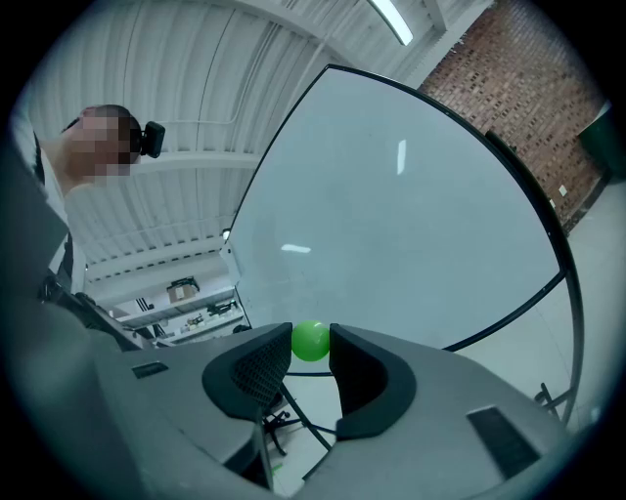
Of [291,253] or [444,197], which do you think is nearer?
[444,197]

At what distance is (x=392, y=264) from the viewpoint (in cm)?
35.2

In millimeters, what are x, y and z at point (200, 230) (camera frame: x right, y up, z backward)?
(-2128, 335, -2387)

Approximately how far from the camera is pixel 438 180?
26.2 cm

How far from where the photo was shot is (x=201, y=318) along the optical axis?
1884mm

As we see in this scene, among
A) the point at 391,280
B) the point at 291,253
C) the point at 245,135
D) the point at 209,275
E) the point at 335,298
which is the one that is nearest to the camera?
the point at 391,280

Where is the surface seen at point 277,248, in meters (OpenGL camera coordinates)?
(-0.155, 0.000, -0.635)

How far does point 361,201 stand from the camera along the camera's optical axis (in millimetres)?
391

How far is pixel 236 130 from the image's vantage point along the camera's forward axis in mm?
1393

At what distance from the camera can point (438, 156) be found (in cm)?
25.1

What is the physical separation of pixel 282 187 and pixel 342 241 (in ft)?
1.16

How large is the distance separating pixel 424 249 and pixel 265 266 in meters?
0.65

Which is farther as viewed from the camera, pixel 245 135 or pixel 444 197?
pixel 245 135

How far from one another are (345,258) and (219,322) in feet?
8.14

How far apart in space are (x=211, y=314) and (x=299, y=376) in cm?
214.6

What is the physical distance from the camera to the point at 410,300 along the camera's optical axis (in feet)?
1.07

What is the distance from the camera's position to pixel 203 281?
8.764 ft

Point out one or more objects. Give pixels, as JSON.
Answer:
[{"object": "glossy round green magnet", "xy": [312, 338]}]
